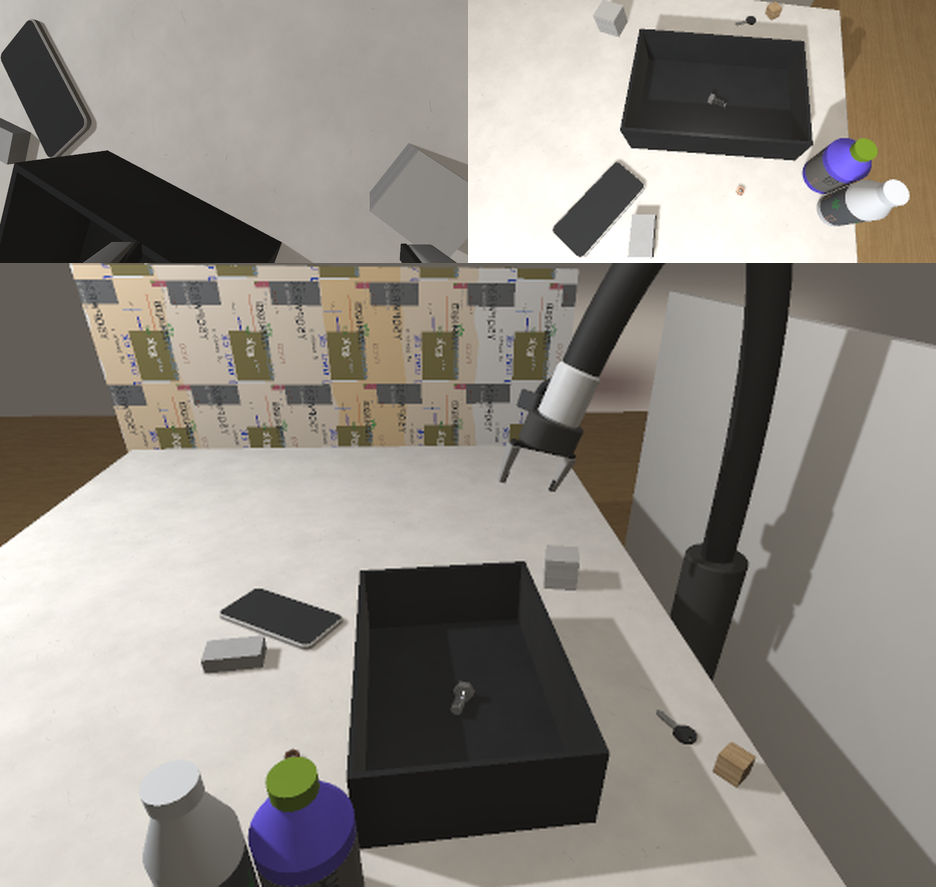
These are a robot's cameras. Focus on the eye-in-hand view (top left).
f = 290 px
Question: What translation of the gripper, in its own frame, lands the fingertips on the phone? Use centimetres.
Answer: 24.8 cm left, 3.3 cm up, 24.2 cm forward

Question: How far do I shift left or right to line up with the block @ (428, 201)? Use centimetres.
Answer: 8.9 cm right

Question: Tell me how far into the scene the block @ (428, 201) sits, measured from the camera. Use centimetres.
Answer: About 16.4 cm

